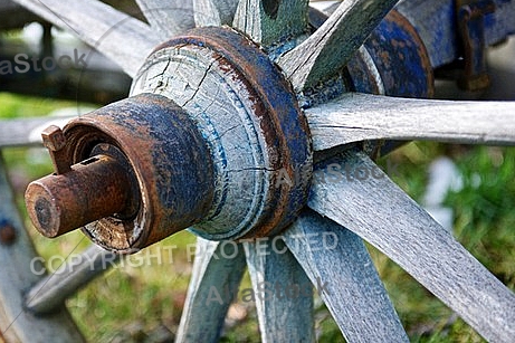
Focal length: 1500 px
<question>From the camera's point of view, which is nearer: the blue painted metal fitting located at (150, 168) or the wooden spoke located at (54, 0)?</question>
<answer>The blue painted metal fitting.</answer>
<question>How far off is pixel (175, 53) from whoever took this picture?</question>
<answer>Roughly 1.46 m.</answer>
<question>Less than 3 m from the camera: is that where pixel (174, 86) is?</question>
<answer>Yes.</answer>
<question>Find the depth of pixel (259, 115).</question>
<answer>Roughly 1.41 m.</answer>
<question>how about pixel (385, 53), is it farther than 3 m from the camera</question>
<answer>No.</answer>
